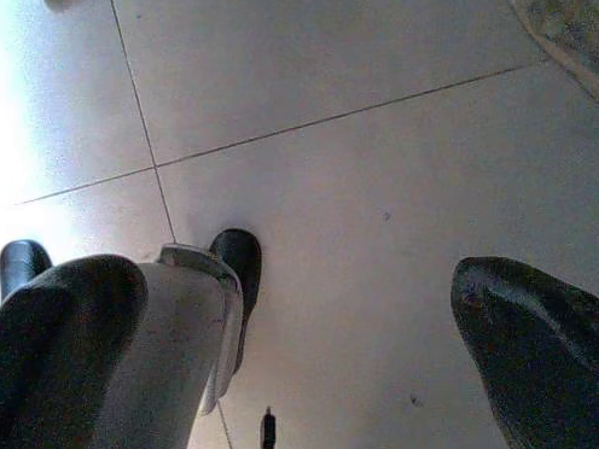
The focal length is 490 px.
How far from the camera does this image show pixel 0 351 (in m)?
0.061

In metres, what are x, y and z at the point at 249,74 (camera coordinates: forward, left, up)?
(0.611, 0.063, 0.187)

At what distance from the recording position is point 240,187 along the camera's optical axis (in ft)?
2.047

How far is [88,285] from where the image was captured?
7.9cm

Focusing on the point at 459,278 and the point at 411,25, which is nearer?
the point at 459,278

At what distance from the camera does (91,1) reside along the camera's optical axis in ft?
1.971

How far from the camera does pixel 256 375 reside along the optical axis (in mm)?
653

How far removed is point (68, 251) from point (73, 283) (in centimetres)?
60.9

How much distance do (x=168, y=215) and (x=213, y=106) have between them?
149 millimetres

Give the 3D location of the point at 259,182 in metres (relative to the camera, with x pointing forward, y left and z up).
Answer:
(0.624, 0.052, 0.052)

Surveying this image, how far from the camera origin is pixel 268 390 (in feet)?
2.150

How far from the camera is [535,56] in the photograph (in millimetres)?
629

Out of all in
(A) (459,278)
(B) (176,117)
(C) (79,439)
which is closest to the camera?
(C) (79,439)

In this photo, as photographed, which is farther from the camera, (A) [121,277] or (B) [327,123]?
(B) [327,123]

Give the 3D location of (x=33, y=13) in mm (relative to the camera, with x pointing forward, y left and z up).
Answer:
(602, 334, 264)

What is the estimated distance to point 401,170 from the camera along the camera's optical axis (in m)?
0.630

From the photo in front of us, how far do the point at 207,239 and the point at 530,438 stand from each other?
57.4cm

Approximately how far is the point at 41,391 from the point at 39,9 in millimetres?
679

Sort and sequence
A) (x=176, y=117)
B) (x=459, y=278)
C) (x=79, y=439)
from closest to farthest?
(x=79, y=439) < (x=459, y=278) < (x=176, y=117)

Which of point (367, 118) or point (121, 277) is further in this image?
point (367, 118)

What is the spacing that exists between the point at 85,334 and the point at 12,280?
0.640 metres

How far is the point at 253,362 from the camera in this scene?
65.0cm

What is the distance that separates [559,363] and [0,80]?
2.340 ft
